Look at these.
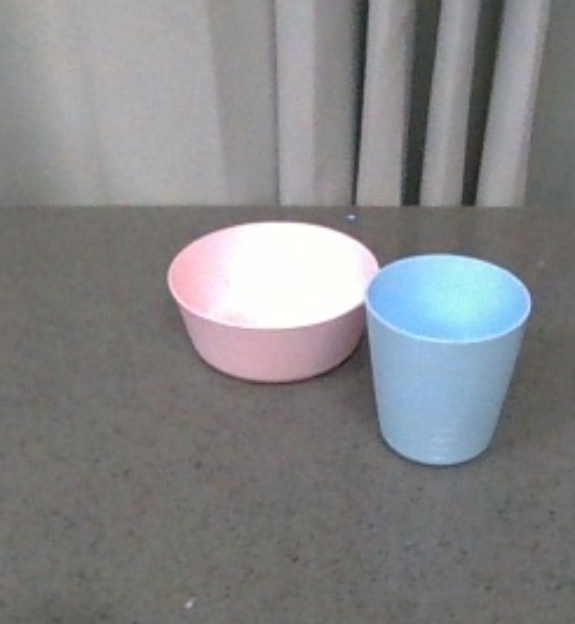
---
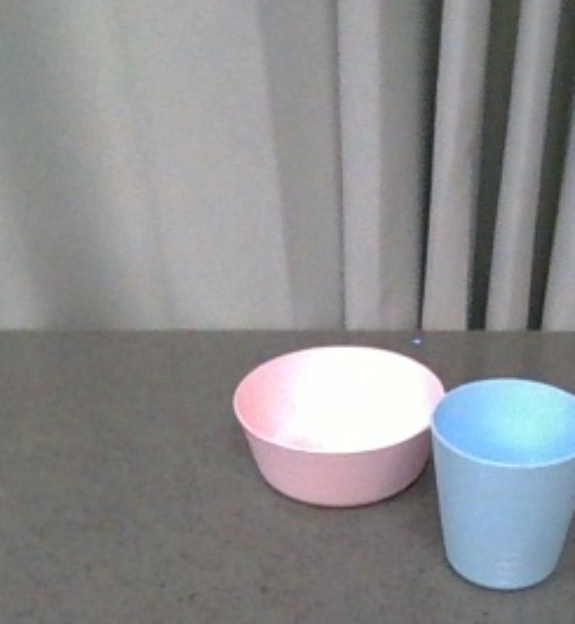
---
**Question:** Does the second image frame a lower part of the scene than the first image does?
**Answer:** No

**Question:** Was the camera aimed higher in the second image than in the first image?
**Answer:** Yes

